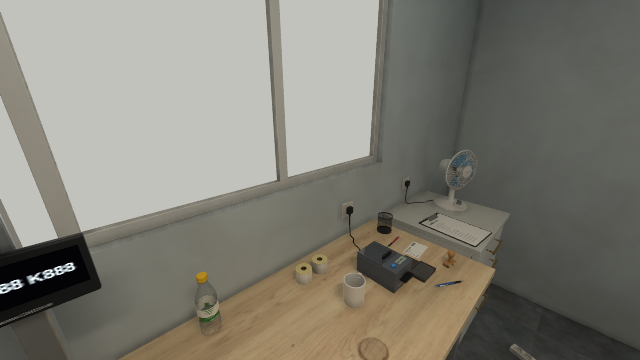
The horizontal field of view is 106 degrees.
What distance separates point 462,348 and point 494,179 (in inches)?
51.23

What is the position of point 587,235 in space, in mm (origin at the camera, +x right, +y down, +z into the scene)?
(1862, 386, 1706)

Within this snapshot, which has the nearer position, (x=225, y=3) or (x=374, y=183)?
(x=225, y=3)

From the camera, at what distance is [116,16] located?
602 mm

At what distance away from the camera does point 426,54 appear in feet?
4.942

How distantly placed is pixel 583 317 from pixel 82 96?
3.068 meters

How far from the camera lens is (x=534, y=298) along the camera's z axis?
2020 mm

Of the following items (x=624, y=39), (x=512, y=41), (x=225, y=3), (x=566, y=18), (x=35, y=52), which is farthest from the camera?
(x=512, y=41)

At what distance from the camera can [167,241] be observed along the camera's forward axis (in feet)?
2.427

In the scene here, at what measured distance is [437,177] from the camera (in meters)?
2.114

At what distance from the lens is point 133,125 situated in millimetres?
674

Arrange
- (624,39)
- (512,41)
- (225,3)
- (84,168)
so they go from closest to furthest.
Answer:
(84,168)
(225,3)
(624,39)
(512,41)

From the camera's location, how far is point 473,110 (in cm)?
203.8

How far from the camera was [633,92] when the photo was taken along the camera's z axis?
1.430 m

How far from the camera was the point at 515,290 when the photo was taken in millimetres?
2109

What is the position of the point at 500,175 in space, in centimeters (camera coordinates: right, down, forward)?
(147.4, -3.7, 200.1)

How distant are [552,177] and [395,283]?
167.9 centimetres

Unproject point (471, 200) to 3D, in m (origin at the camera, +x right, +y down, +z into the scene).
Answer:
(1.363, 0.184, 2.205)

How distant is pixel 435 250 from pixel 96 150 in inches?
53.52

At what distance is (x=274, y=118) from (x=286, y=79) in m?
0.163

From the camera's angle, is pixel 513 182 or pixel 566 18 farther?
pixel 513 182

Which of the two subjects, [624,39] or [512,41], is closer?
[624,39]

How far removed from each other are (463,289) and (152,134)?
1225 millimetres
